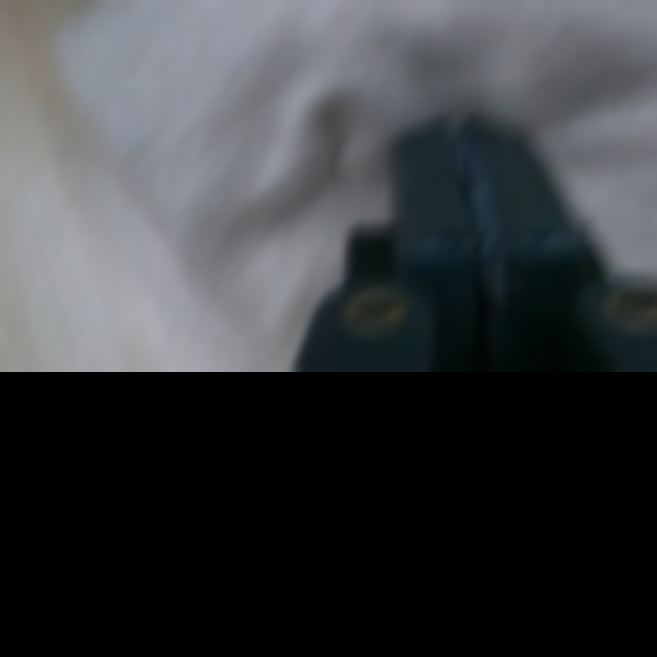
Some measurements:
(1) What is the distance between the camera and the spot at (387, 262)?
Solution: 0.077 metres
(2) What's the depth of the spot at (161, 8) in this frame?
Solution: 0.092 metres
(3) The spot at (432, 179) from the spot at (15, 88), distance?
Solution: 0.097 metres
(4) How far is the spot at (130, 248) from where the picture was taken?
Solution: 0.128 metres
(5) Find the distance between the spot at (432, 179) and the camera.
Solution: 0.078 metres
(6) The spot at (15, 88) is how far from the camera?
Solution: 0.144 metres
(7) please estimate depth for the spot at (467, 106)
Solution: 0.087 metres
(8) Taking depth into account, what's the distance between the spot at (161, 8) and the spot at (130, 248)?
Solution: 0.050 metres
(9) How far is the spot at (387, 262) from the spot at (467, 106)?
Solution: 0.022 metres
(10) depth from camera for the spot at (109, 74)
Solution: 0.094 metres
